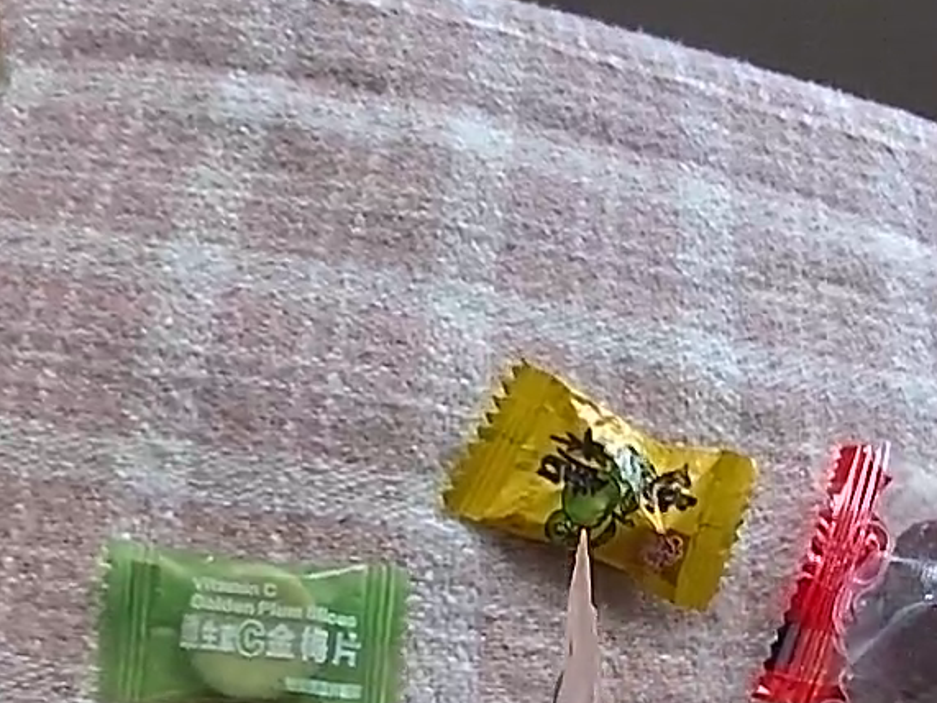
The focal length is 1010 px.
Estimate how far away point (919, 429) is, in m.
0.203
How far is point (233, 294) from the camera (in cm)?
16.8
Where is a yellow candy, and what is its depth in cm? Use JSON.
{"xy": [558, 472], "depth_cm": 16.7}
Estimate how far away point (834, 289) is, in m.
0.210
